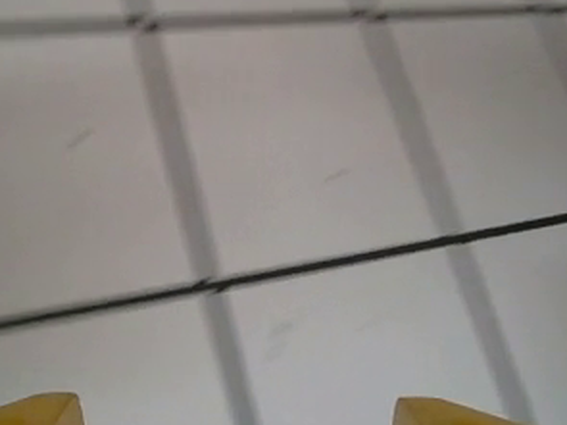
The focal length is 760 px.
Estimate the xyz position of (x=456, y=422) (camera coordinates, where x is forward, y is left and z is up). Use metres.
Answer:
(0.085, -0.018, -0.022)

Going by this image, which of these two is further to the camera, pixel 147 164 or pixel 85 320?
pixel 147 164

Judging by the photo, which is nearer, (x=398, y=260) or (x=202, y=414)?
(x=202, y=414)

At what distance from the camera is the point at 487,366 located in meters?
0.279

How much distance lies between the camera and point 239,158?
10.60 inches

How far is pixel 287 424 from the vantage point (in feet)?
0.794

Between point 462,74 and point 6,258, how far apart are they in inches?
8.02

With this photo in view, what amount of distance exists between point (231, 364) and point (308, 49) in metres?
0.129

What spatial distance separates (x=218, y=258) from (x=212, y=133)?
4.6 cm

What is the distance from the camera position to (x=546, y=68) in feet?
1.150

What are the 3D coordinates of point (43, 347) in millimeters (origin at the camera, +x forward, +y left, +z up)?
(220, 70, -39)

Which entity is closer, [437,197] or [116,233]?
[116,233]

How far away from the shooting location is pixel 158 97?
0.265m

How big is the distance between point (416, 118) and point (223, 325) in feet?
0.399

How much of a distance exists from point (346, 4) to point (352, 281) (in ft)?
0.395

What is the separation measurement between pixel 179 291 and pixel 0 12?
4.50 inches

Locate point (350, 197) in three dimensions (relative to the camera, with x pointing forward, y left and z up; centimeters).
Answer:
(28.2, -2.4, 0.6)

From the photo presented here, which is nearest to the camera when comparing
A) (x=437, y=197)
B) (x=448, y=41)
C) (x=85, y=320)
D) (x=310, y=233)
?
(x=85, y=320)

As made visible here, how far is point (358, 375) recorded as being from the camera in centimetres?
25.8

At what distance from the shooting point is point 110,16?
26.9 cm

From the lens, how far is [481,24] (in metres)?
0.345

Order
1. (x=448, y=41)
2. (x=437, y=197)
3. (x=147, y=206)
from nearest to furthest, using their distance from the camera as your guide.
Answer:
(x=147, y=206) < (x=437, y=197) < (x=448, y=41)

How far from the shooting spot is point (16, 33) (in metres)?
0.252
